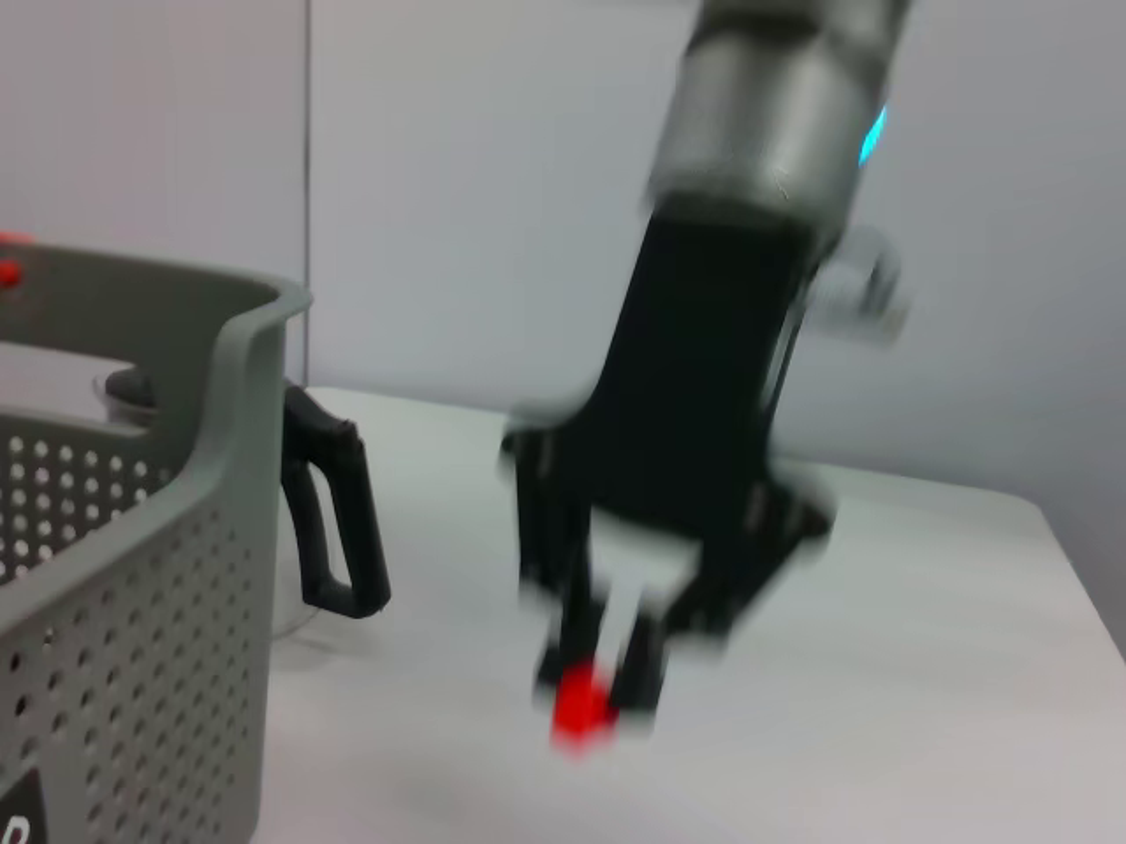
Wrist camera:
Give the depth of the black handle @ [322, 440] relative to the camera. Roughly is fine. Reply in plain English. The camera is separated from the black handle @ [322, 440] by 46 cm.
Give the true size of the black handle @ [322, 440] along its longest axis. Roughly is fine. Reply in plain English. Lengthwise, the black handle @ [322, 440] comes in at around 10 cm.
